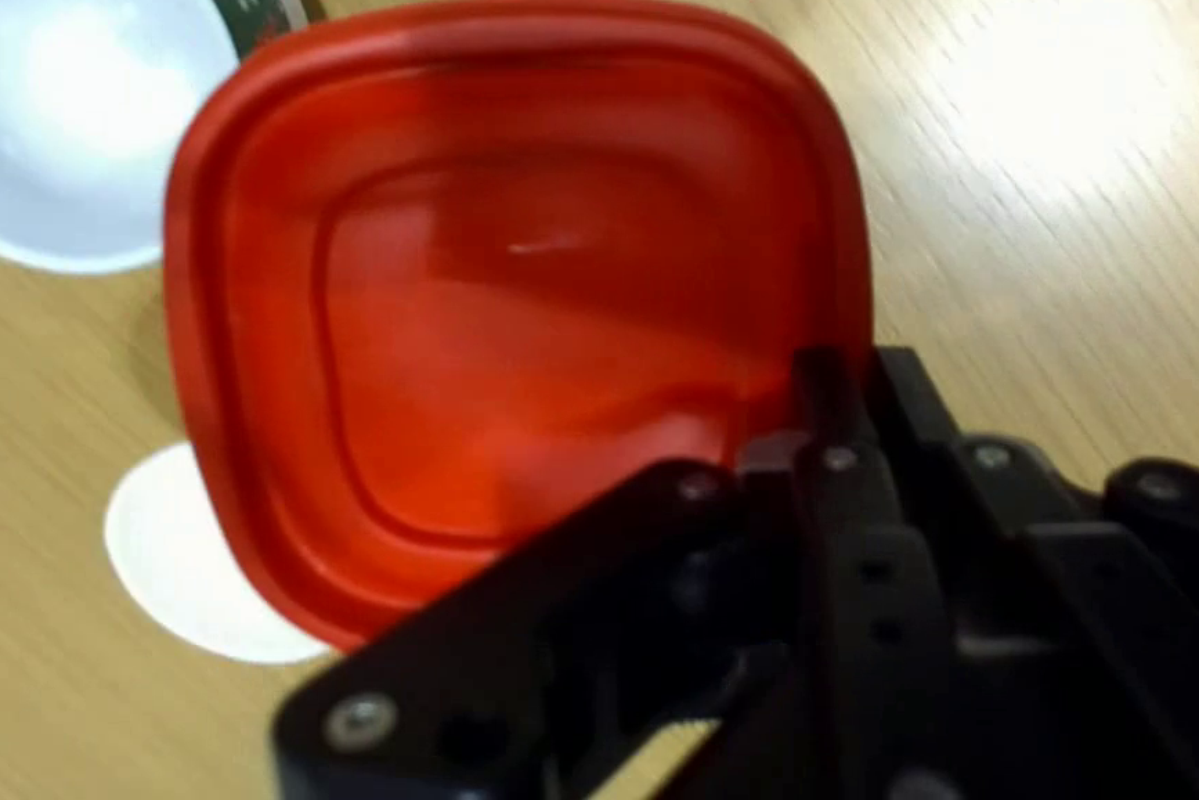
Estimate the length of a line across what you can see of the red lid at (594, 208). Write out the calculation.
True size ≈ 12.4 cm
Edge pixels: (183, 408), (825, 97)
Apparent size = √((825 − 183)² + (408 − 97)²) = 713 px
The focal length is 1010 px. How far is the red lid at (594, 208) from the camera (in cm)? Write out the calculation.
Distance from the camera = focal length × true size ÷ apparent size = 1010 × 12.4 ÷ 713 = 17.6 cm
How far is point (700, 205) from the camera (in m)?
0.183
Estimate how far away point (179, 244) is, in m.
0.171
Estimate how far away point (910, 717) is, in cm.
7.6
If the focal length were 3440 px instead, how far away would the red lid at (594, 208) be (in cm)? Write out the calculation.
Distance from the camera = focal length × true size ÷ apparent size = 3440 × 12.4 ÷ 713 = 59.8 cm
